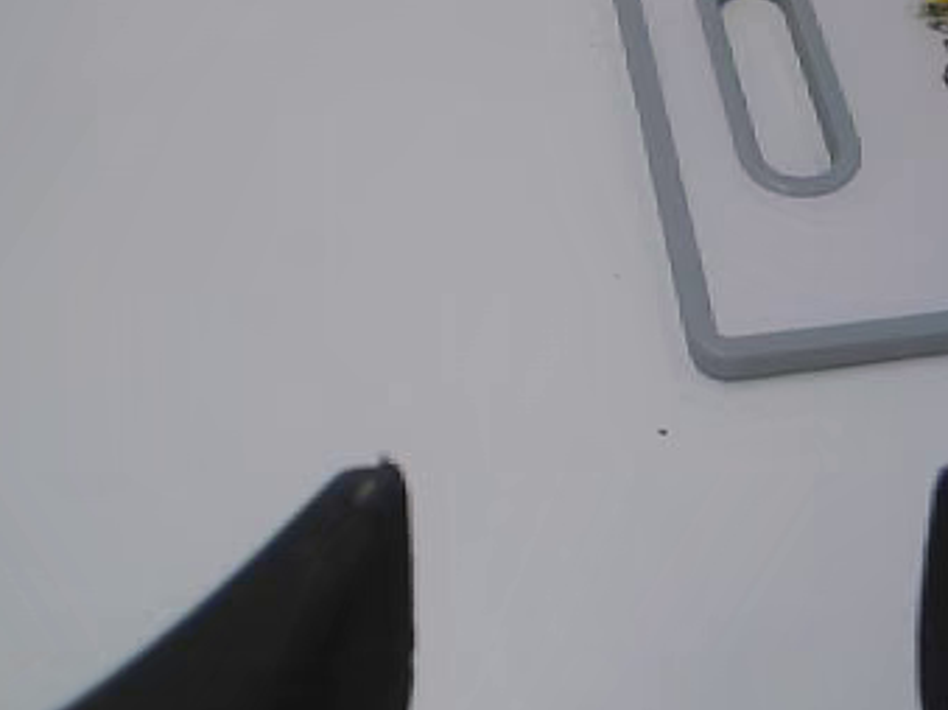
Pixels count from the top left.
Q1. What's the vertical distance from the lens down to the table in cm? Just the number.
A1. 33.6

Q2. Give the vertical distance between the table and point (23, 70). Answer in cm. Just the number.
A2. 0.0

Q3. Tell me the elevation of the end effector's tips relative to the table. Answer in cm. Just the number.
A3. 22.3

